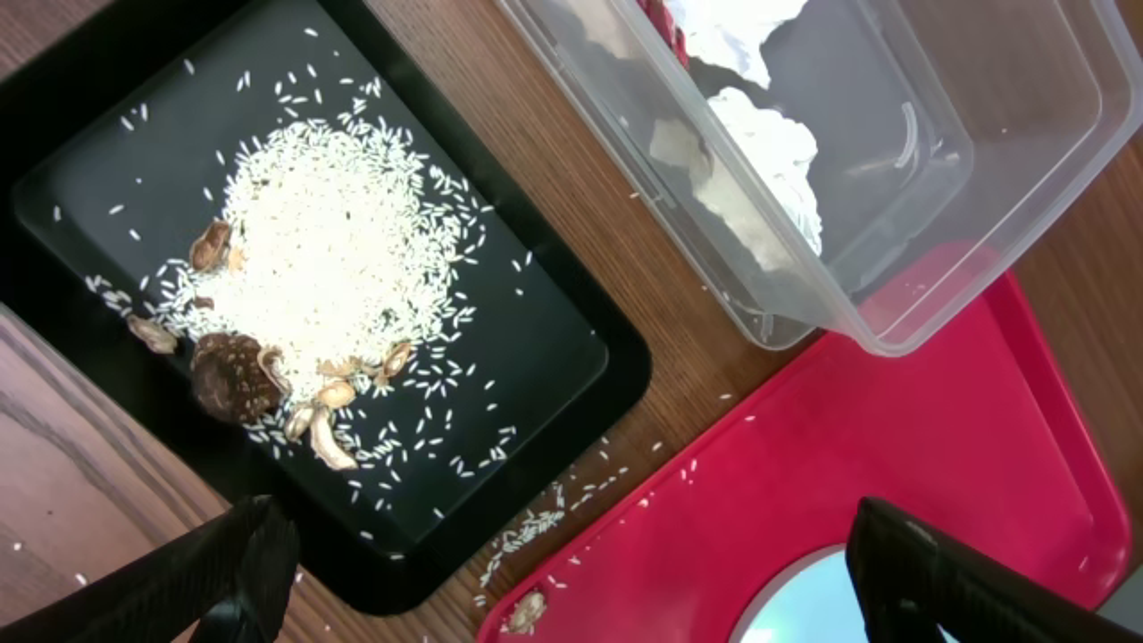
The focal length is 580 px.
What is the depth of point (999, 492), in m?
0.401
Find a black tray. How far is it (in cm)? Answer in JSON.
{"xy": [549, 342], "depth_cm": 31.5}
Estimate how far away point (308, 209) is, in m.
0.280
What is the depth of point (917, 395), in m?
0.377
